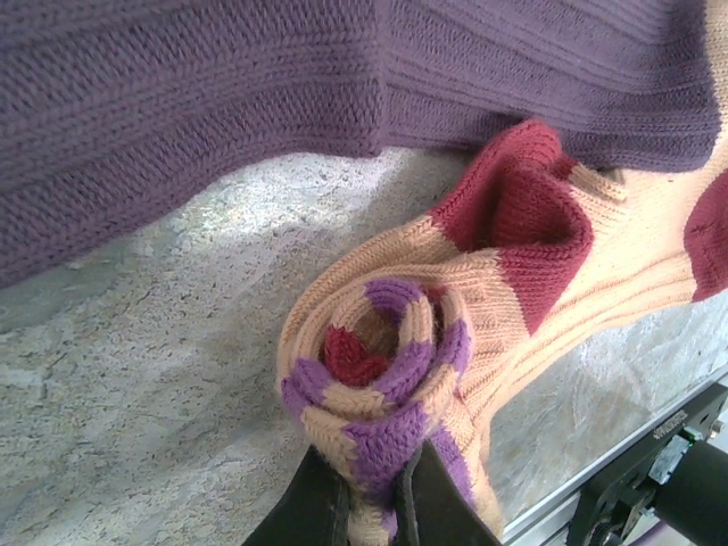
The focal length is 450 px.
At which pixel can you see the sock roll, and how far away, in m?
[381, 353], 0.091 m

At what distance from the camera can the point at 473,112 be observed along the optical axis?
0.326 feet

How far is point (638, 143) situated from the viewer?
12.2 centimetres

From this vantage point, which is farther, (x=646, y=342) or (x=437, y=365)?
(x=646, y=342)

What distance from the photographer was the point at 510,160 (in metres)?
0.10

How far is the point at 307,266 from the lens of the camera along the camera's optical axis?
95 mm

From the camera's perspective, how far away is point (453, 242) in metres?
0.10

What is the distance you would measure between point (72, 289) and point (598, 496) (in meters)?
0.28

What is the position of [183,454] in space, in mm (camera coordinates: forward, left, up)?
(93, 38, -38)

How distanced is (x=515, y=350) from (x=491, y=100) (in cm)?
6.2

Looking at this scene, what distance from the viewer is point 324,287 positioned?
93 mm

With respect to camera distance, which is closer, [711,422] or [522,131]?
[522,131]

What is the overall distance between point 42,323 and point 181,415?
3.2 cm

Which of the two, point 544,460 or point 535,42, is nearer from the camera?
point 535,42

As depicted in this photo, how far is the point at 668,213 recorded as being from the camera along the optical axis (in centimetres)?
16.5

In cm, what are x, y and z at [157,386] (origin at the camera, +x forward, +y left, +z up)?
(8.5, 3.9, -2.1)

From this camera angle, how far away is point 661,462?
0.29m

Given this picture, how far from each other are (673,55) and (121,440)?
166mm
